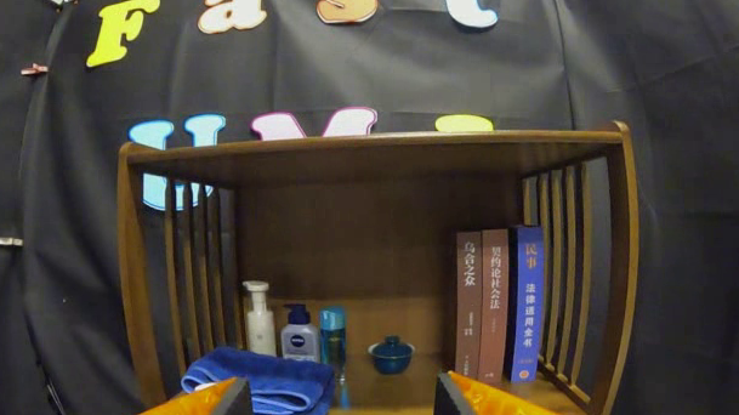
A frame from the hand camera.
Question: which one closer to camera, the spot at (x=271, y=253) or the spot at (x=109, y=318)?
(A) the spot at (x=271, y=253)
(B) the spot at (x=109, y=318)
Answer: (A) the spot at (x=271, y=253)

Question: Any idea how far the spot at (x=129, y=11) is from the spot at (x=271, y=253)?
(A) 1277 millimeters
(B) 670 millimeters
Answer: (A) 1277 millimeters

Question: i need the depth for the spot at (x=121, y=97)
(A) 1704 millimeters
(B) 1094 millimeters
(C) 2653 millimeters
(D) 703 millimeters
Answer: (B) 1094 millimeters

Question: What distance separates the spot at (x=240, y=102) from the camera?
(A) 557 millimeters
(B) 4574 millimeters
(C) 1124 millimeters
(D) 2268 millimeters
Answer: (C) 1124 millimeters

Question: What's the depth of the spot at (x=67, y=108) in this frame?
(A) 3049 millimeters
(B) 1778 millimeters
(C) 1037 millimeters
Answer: (C) 1037 millimeters

